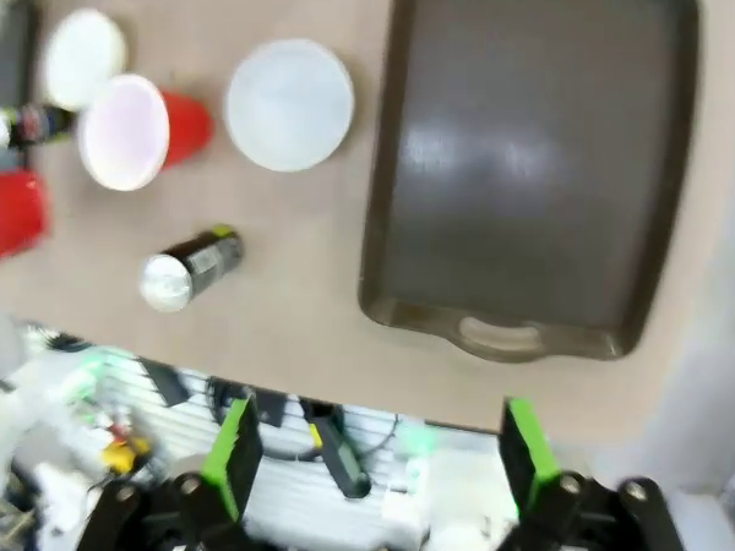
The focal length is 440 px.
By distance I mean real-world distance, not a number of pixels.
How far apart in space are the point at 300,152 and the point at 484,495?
20.72 inches

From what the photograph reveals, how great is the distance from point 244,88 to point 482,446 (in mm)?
587

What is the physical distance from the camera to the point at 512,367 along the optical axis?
446mm

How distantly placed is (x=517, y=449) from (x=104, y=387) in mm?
885

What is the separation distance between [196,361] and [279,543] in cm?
56.8

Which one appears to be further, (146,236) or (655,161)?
(146,236)

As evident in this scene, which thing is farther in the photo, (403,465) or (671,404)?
(671,404)

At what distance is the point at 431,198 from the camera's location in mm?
402

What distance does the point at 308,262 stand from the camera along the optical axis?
449mm

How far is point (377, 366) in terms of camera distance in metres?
0.474

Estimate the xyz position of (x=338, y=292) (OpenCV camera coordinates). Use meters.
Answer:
(-0.029, 0.017, 0.453)

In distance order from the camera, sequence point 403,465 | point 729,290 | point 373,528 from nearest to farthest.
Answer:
point 403,465, point 373,528, point 729,290

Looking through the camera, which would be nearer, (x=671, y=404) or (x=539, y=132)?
(x=539, y=132)

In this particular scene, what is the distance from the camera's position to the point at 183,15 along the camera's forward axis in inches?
15.25

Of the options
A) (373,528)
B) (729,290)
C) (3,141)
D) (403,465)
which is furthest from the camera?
(729,290)

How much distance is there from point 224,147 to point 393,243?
0.649 feet

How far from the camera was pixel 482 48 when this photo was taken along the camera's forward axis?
1.143 ft

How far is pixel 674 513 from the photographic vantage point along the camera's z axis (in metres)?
1.484

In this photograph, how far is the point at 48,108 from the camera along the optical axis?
39.4 cm

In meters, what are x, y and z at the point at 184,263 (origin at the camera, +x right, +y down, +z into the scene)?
(-0.154, -0.010, 0.352)

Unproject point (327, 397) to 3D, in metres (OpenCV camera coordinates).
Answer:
(-0.046, 0.141, 0.502)

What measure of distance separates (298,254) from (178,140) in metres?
0.166

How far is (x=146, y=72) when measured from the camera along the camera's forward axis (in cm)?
41.4
